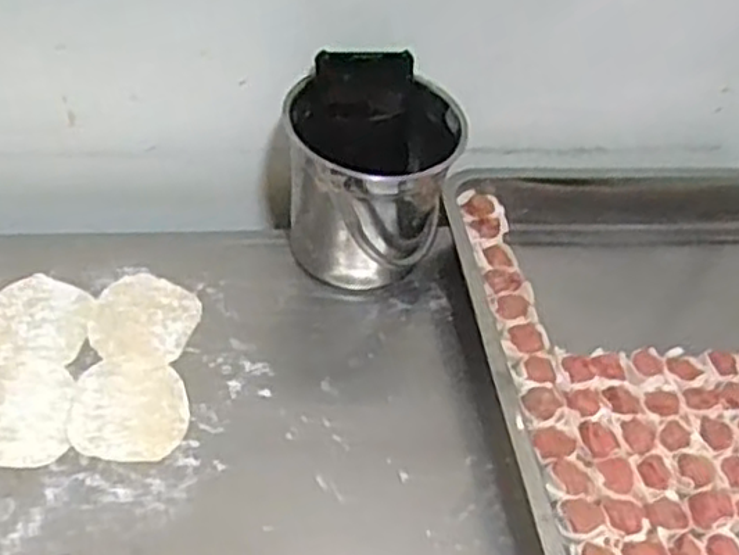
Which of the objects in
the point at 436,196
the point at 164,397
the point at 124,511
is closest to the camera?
the point at 124,511

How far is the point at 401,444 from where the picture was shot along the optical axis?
2.035ft

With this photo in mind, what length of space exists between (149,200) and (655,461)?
0.445 m

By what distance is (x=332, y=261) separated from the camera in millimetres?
721

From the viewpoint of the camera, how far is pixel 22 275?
0.680 metres

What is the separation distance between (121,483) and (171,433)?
0.047 m

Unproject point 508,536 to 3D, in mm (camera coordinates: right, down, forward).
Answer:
(91, 170, 588)

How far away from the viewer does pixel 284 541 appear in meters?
0.558

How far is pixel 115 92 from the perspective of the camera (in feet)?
2.328

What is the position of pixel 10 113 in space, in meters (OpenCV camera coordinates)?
(-0.281, -0.128, 0.689)

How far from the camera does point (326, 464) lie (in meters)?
0.602

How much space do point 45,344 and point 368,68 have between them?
314mm

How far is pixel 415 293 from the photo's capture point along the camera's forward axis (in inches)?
28.55

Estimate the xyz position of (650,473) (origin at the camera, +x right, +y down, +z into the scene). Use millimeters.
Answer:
(188, 131, 597)

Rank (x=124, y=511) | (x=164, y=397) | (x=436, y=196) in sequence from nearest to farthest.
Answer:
(x=124, y=511) → (x=164, y=397) → (x=436, y=196)

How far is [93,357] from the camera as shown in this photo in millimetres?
635

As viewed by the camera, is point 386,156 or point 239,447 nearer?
point 239,447

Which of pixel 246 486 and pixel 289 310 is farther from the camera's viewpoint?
pixel 289 310

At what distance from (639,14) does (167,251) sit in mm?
430

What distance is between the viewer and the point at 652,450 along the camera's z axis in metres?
0.611

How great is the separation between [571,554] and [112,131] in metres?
0.472

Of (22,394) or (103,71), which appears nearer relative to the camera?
(22,394)

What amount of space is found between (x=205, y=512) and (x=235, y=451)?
48mm
